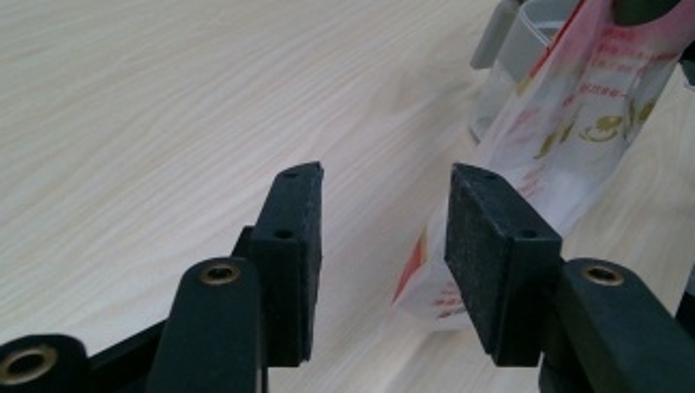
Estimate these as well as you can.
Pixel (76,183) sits 0.300 m from the camera.
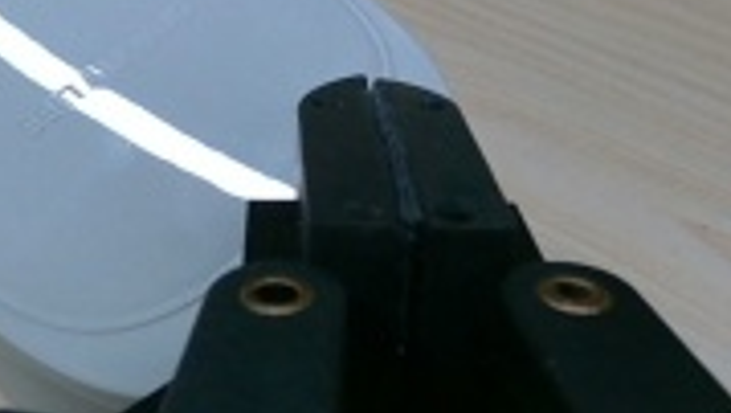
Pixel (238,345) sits 0.067 m from the camera.
